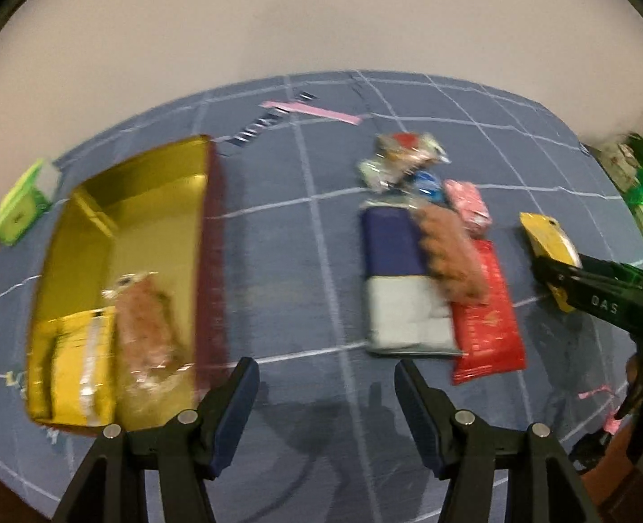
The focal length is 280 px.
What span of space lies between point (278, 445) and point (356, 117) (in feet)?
1.087

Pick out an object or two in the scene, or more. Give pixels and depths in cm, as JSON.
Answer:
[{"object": "tin", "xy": [120, 212], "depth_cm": 23.5}]

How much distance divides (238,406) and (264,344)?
0.093 meters

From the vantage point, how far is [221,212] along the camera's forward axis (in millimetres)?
220

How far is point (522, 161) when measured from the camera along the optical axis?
27.6cm

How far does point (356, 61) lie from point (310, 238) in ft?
1.200

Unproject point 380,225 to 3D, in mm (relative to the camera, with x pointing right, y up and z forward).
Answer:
(42, 26, 193)

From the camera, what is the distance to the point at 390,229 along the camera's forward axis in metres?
0.190

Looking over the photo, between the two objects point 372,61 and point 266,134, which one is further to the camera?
point 372,61

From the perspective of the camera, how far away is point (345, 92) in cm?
33.6

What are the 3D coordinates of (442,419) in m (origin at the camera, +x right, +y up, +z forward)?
(0.036, -0.046, 0.066)

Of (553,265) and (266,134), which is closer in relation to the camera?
(553,265)

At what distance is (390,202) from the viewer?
0.202 m

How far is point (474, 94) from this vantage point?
1.205 ft

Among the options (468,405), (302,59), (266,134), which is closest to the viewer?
(468,405)

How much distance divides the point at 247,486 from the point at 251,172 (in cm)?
25.9

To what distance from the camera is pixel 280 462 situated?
5.17 inches

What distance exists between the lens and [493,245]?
208 millimetres
